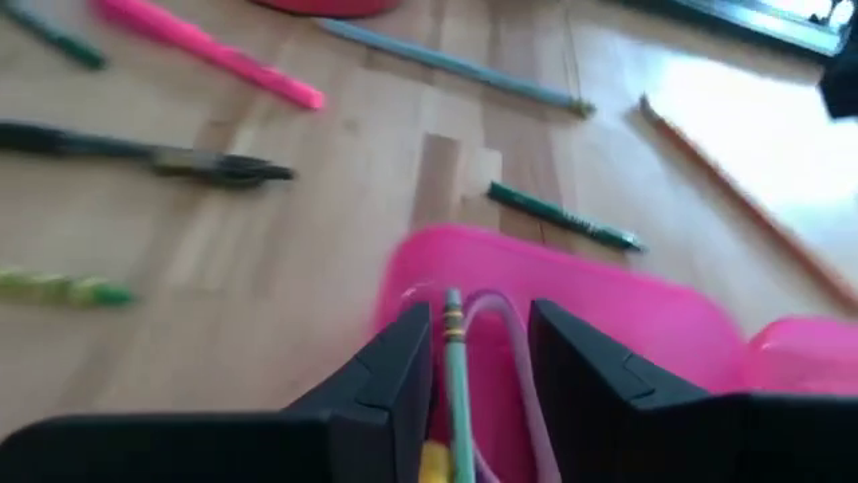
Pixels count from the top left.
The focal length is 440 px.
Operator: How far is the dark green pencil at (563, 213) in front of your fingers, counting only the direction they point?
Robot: 11.9 cm
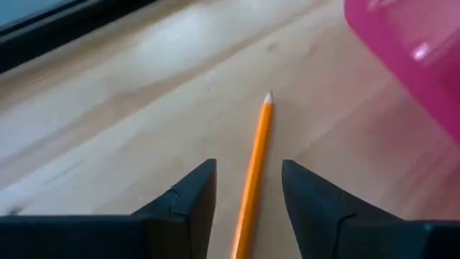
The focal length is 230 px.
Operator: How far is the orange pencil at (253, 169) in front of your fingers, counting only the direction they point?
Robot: 2.4 cm
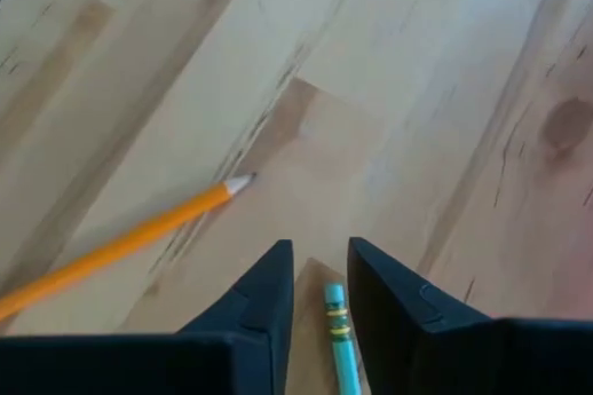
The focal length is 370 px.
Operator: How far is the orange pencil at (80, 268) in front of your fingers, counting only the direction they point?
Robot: 2.7 cm
